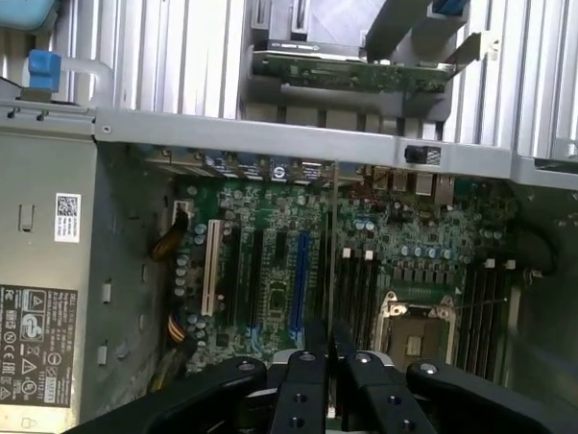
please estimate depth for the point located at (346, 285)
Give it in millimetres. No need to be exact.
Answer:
353
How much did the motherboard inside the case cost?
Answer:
I can't tell its price from the photo.
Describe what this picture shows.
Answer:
A black robot gripper reaches over an open metal computer case with a green motherboard inside, while a separate green circuit card rests outside it near a ridged metallic surface.
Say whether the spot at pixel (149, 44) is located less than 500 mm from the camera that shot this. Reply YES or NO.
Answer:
YES
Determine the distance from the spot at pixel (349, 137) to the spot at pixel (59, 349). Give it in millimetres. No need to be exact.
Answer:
193
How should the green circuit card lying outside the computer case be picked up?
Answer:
Hold it gently by its edges or metal bracket, without touching the components or contacts.
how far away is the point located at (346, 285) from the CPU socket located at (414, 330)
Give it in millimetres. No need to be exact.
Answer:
81
